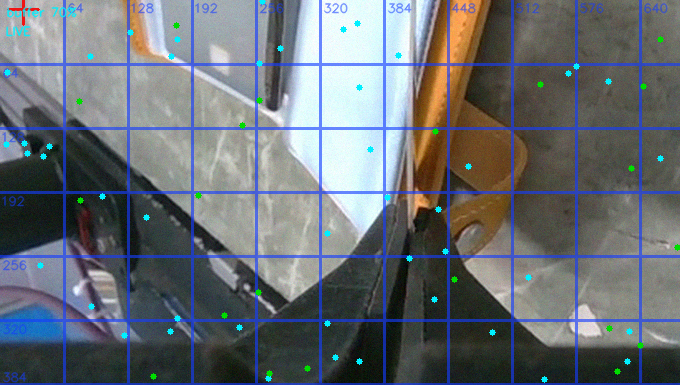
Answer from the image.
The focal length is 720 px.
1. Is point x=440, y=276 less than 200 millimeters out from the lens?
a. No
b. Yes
b. Yes
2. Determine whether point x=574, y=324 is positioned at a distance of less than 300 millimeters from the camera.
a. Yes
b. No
a. Yes
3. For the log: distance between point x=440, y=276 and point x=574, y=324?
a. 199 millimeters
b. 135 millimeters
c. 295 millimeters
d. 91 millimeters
d. 91 millimeters
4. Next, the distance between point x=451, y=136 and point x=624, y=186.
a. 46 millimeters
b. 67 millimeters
a. 46 millimeters
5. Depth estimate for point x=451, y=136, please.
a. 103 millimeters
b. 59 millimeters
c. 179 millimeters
c. 179 millimeters
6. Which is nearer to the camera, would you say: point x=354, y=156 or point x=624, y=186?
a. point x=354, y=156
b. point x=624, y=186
b. point x=624, y=186
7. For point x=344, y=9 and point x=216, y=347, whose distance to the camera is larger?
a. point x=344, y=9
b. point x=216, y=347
a. point x=344, y=9
